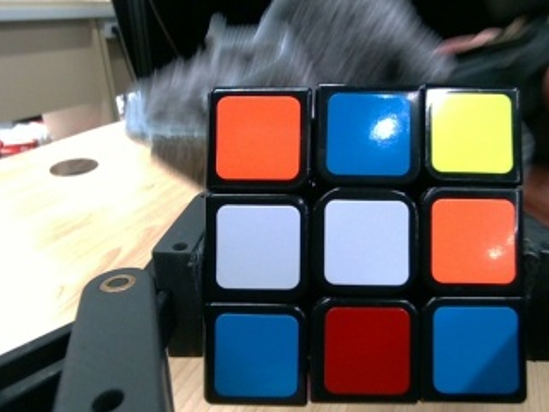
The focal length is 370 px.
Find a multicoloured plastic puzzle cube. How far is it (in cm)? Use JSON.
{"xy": [364, 246], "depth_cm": 7.4}
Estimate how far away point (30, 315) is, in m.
0.24
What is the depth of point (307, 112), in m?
0.07
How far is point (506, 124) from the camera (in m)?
0.07
